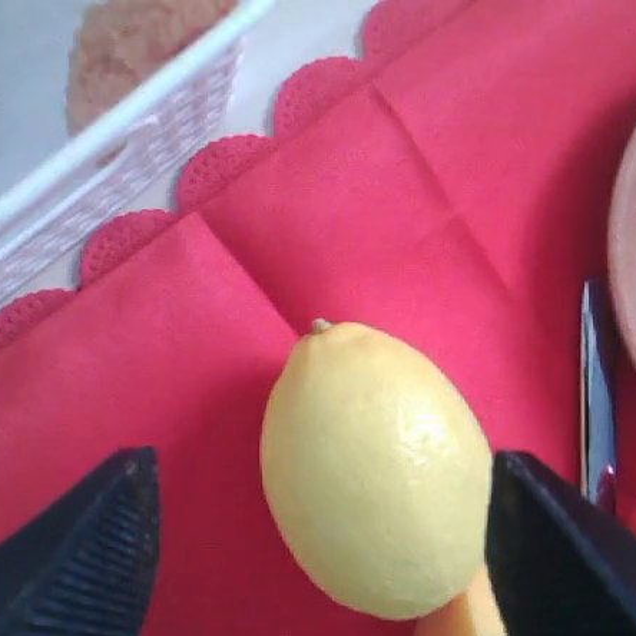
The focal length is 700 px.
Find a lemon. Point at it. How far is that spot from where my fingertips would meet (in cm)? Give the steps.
Where the fingertips would meet: pixel (332, 499), depth ~ 12.0 cm
Lemon: pixel (377, 451), depth ~ 15.5 cm
Ahead = object depth - fingertip depth = 15.5 - 12.0 = 3.5 cm
Right of the fingertips ~ 1.0 cm
Down from the fingertips ~ -0.1 cm
Total distance = sqrt(ahead**2 + right**2 + down**2) = sqrt(3.5**2 + 1.0**2 + (-0.1)**2) = 3.6 cm
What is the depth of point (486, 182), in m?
0.208
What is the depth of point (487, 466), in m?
0.168
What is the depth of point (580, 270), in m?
0.212
